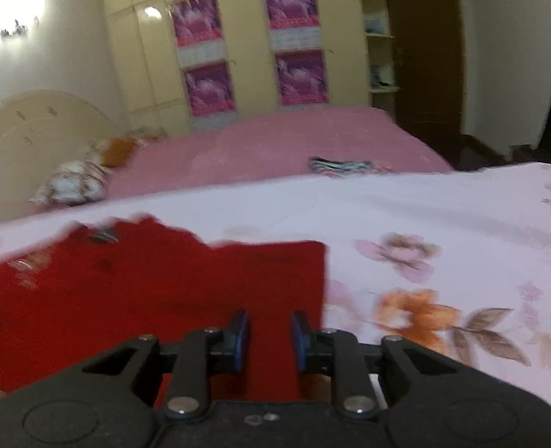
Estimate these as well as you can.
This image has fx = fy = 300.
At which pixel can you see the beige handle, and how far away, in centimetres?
not in view
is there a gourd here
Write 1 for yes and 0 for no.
0
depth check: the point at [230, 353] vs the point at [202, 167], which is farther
the point at [202, 167]
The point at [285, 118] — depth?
166.8 centimeters
